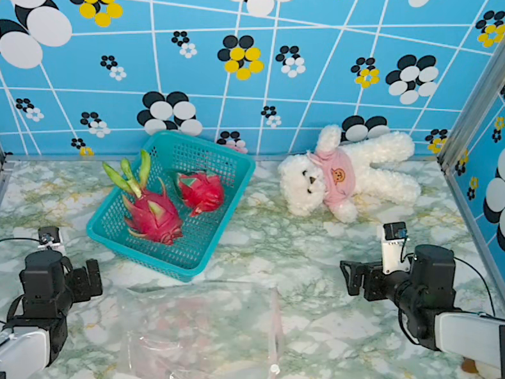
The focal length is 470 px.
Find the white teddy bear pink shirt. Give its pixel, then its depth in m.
(339, 171), 1.078 m
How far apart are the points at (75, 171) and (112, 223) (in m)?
0.252
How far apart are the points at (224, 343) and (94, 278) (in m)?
0.284
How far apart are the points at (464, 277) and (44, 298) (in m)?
0.858
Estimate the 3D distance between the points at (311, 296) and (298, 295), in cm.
2.6
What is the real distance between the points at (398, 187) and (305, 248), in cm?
25.1
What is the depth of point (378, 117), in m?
1.175
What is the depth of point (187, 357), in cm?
89.9
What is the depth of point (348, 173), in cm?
108.2
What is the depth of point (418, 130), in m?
1.193
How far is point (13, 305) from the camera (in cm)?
71.0
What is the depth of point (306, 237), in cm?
107.8
